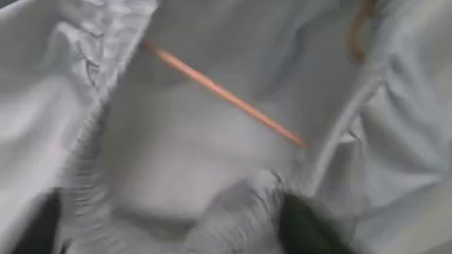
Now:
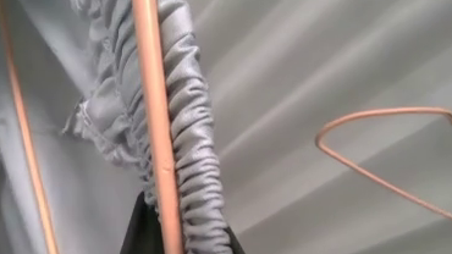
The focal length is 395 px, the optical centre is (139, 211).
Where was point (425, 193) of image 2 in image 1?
out of view
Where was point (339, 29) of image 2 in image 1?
out of view
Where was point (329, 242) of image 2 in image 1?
out of view
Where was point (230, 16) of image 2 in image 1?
out of view
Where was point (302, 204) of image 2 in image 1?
out of view
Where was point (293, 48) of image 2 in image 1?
out of view
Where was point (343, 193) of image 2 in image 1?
out of view
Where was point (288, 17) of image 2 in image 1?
out of view
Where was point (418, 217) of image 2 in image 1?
out of view
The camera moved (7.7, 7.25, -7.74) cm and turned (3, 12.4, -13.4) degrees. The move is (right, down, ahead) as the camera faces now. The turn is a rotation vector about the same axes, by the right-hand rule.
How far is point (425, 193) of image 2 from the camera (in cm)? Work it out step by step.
Match in image 1: out of view, so can't triangulate
Depth ≈ 88.8 cm
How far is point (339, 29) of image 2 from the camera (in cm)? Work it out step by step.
Match in image 1: out of view, so can't triangulate
Depth ≈ 97.2 cm
